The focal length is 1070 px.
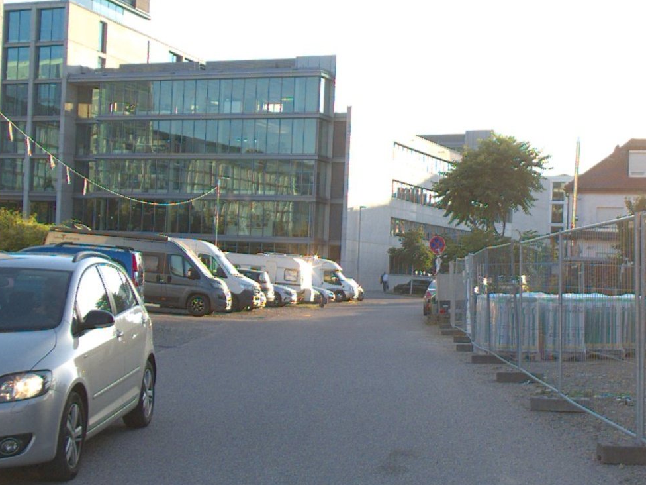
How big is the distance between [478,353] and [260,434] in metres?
12.2

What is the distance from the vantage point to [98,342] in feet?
27.7

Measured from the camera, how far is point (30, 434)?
7513 mm

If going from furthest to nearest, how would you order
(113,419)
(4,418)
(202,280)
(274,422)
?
(202,280) > (274,422) > (113,419) > (4,418)

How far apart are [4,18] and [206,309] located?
37.0ft

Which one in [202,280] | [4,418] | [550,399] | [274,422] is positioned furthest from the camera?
[202,280]

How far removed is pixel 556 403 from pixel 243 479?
17.3ft

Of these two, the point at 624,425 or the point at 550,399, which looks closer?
the point at 624,425

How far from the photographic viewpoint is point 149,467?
325 inches

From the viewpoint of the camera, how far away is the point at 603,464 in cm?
850

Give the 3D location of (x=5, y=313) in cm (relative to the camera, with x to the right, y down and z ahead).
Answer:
(-282, 60, 973)

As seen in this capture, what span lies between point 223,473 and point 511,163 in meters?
30.4

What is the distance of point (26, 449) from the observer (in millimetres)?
7448

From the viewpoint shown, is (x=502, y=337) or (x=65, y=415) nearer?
(x=65, y=415)

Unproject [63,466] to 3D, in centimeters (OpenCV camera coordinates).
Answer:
(-186, 153, 780)

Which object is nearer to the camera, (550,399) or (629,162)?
(550,399)

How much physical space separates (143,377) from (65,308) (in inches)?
48.1

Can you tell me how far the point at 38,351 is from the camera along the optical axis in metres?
7.68

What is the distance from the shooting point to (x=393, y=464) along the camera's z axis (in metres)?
8.43

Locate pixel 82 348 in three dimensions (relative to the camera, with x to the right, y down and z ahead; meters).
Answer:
(-1.80, 0.76, 8.14)

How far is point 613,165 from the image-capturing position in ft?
185

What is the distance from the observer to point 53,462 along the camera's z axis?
7.71 m

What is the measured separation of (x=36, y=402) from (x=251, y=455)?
2033 mm
